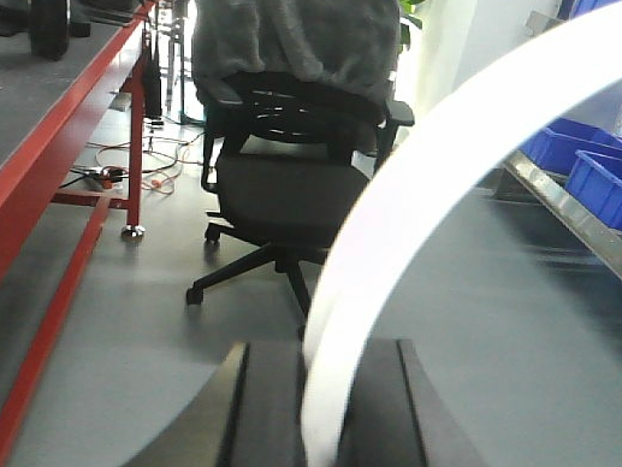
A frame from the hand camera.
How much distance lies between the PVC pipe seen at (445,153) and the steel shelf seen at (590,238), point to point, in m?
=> about 2.02 m
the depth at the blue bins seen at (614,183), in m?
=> about 1.88 m
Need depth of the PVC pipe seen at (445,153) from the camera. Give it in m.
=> about 0.08 m
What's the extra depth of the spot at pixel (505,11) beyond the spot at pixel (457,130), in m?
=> about 2.29 m
